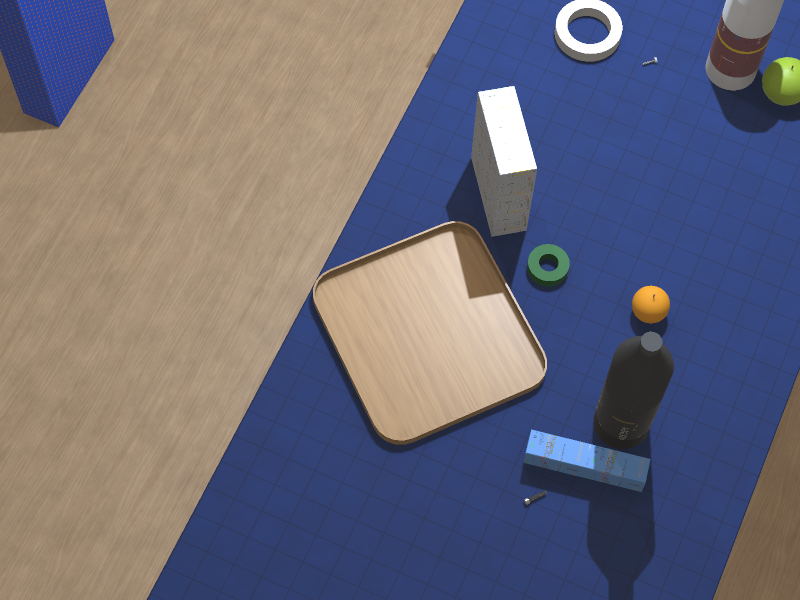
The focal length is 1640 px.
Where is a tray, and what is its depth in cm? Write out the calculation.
Position in the image: (429, 332)
Endpoints: (346, 371), (510, 291)
Apparent size = √((510 - 346)² + (371 - 291)²) = 182 px
Actual size ≈ 29.9 cm
Distance from the camera = focal length × actual size / apparent size = 1640 × 29.9 / 182 = 269.4 cm
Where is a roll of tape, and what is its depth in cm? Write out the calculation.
Position in the image: (548, 275)
Endpoints: (527, 265), (569, 265)
Apparent size = 569 - 527 = 42 px
Actual size ≈ 6.8 cm
Distance from the camera = focal length × actual size / apparent size = 1640 × 6.8 / 42 = 265.5 cm
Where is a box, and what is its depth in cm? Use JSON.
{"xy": [503, 161], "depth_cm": 252.1}
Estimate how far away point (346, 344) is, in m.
2.605
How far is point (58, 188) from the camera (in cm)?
357.2
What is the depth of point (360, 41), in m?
3.747
